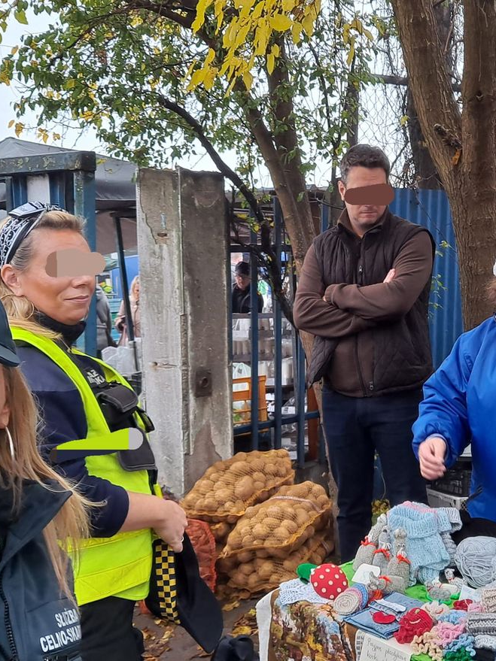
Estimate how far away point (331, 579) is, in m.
2.111
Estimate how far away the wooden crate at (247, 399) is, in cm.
493.4
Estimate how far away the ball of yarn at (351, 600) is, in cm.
200.0
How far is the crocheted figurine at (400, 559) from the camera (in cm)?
212.3
